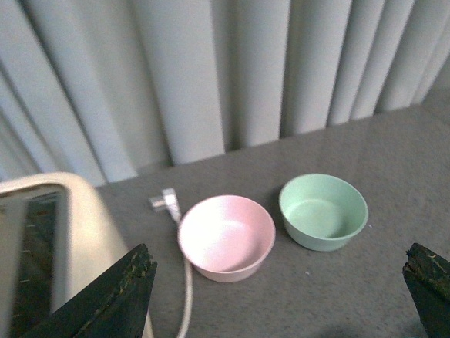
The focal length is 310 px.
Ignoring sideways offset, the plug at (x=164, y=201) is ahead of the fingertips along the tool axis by 0.31 m.
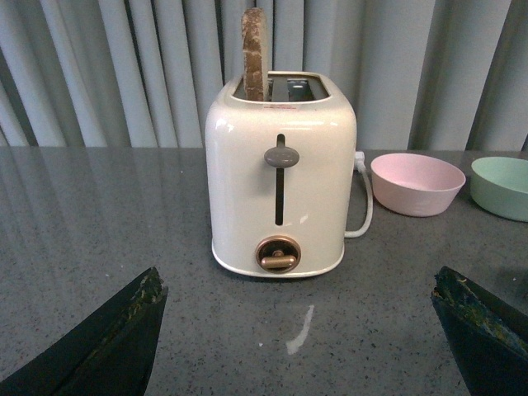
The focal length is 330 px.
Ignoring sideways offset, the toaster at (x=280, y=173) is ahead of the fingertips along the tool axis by 0.15 m.
